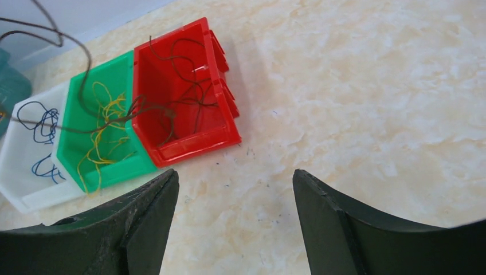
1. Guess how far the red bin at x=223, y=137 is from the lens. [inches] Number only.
12.0
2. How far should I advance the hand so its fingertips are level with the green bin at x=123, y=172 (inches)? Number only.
4.0
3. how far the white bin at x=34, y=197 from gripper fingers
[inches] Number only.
15.0
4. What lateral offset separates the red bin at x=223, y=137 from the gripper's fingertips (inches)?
0.8 to the left
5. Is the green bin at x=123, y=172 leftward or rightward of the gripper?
left
